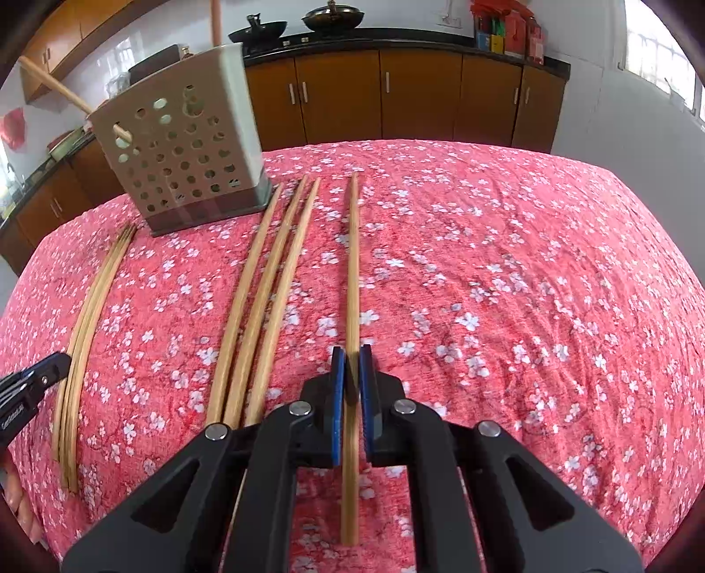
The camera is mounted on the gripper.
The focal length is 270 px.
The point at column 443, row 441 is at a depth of 2.4 inches.
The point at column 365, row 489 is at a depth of 3.6 inches.
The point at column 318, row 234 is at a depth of 7.5 inches.
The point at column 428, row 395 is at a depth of 4.5 inches.
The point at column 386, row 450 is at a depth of 2.6 inches.
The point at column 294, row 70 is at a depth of 35.5 inches.
